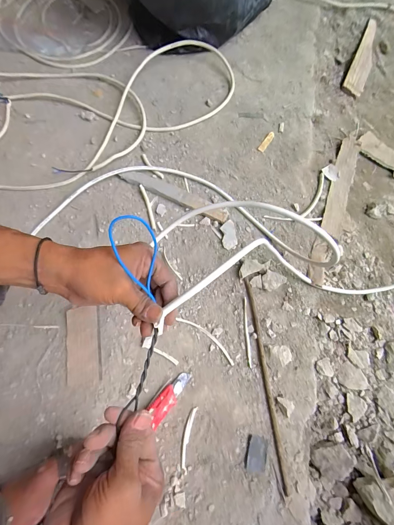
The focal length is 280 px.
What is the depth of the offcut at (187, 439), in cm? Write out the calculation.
Edge pixels: (193, 407), (181, 469)
Actual size ≈ 10.6 cm
Size in the image = sqrt((193 - 181)^2 + (469 - 407)^2) = 63 px
Depth = focal length * actual size / size in the image = 280 * 10.6 / 63 = 47.1 cm
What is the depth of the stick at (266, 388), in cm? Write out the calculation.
Edge pixels: (247, 278), (288, 496)
Actual size ≈ 39.5 cm
Size in the image = sqrt((288 - 247)^2 + (496 - 278)^2) = 222 px
Depth = focal length * actual size / size in the image = 280 * 39.5 / 222 = 49.8 cm
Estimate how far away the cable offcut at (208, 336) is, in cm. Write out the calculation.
Edge pixels: (178, 317), (234, 364)
Actual size ≈ 13.5 cm
Size in the image = sqrt((234 - 178)^2 + (364 - 317)^2) = 73 px
Depth = focal length * actual size / size in the image = 280 * 13.5 / 73 = 51.8 cm
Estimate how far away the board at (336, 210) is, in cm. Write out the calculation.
Edge pixels: (354, 137), (315, 283)
Actual size ≈ 33.2 cm
Size in the image = sqrt((354 - 315)^2 + (283 - 137)^2) = 151 px
Depth = focal length * actual size / size in the image = 280 * 33.2 / 151 = 61.6 cm
